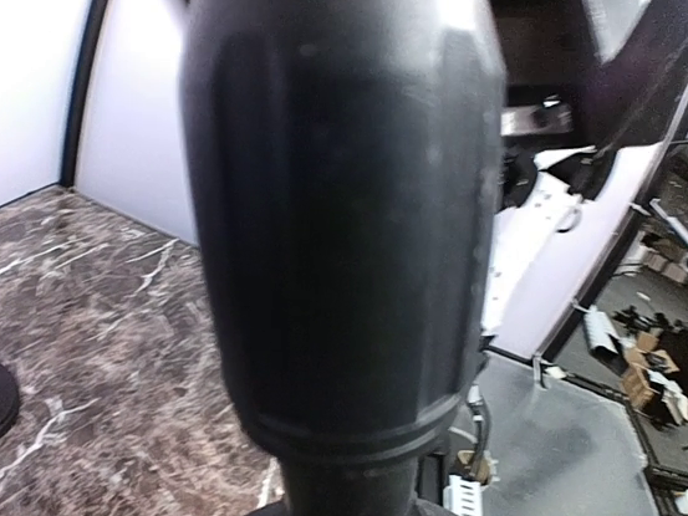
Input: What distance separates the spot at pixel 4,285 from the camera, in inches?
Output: 17.1 inches
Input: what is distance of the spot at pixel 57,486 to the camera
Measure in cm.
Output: 27.3 centimeters
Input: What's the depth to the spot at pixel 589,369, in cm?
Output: 251.8 centimeters
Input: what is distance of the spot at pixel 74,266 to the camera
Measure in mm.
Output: 524 millimeters
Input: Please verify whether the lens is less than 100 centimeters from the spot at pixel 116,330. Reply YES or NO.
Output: YES
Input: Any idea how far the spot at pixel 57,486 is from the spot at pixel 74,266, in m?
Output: 0.341 meters
